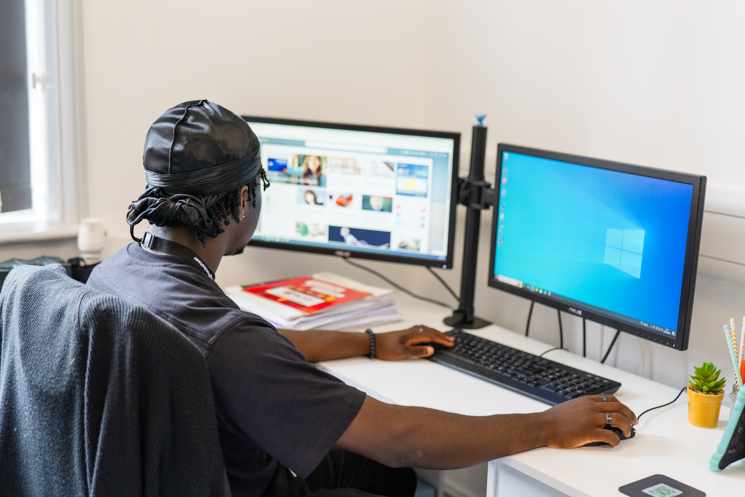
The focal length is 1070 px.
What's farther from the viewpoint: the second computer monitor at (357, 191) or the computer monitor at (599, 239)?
The second computer monitor

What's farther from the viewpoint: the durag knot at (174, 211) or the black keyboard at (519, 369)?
The black keyboard

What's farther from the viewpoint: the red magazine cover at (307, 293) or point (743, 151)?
The red magazine cover at (307, 293)

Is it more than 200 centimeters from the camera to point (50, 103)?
Yes

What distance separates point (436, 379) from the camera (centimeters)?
212 centimeters

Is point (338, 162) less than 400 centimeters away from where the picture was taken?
Yes

